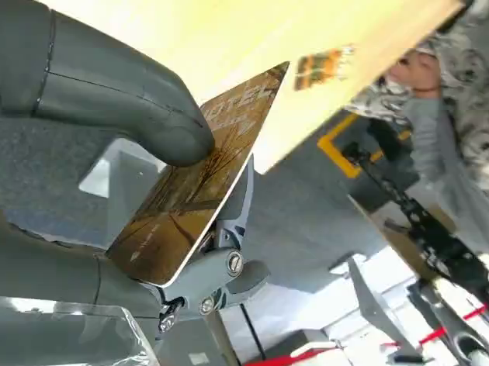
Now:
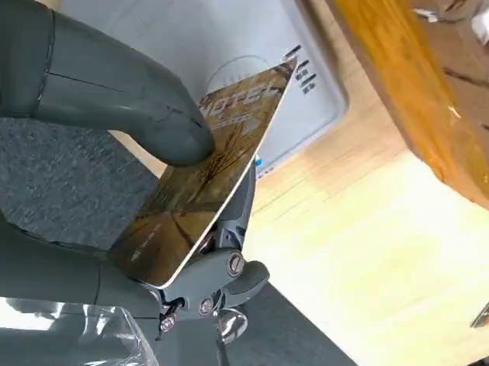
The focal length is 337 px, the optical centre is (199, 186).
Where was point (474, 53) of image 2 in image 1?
out of view
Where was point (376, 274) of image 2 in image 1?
[179, 31]
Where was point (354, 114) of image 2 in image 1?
out of view
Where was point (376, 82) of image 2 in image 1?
out of view
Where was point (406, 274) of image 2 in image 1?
[207, 28]
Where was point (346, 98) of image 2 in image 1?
out of view
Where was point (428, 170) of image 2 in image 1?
out of view
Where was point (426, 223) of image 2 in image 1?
out of view
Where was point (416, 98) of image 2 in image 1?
out of view
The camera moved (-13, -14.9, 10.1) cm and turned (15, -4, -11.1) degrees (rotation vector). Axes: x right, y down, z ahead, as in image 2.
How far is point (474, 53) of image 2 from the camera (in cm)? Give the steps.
Match in image 1: out of view, so can't triangulate
Depth ≈ 10.0 cm
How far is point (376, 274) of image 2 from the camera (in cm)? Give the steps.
Match in image 1: (179, 31)
Lens distortion: small
Corrected for the turn = (179, 31) rotated by (-15, 4, 11.1) degrees = (223, 129)
Disparity in x = 223 − 376 = -153 px
Pixels from centre = 223 − 199 = 24 px
Depth = (focal length × move right − pixels from centre × move ahead) / disparity = (337 × (-13) − 24 × 10.1) / (-153) = (-4381 − 242.4) / (-153) = -4623.4 / (-153) = 30.2 cm
